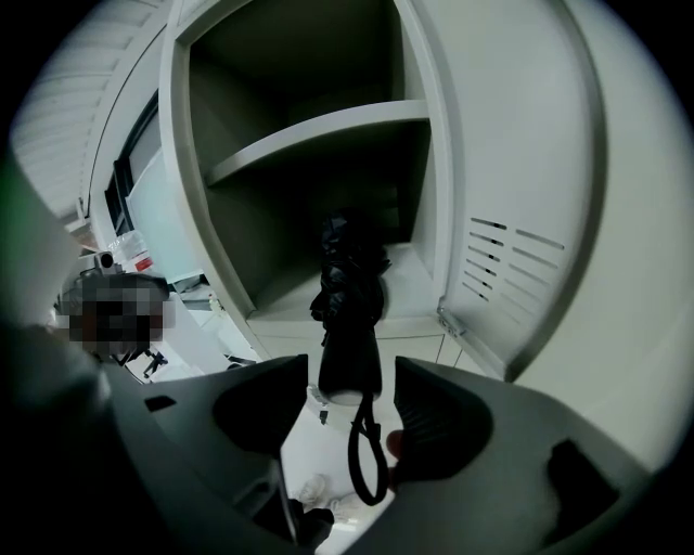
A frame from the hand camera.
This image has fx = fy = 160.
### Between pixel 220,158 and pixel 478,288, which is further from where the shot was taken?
pixel 220,158

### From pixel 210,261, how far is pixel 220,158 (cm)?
17.3 centimetres

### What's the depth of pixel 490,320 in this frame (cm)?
10.0 centimetres

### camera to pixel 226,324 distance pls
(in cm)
119.7 centimetres

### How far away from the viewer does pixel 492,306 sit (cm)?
9.7 centimetres

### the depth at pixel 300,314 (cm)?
20.1 centimetres

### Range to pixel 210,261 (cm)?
16.4 centimetres

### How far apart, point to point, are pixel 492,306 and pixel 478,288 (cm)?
1.8 centimetres

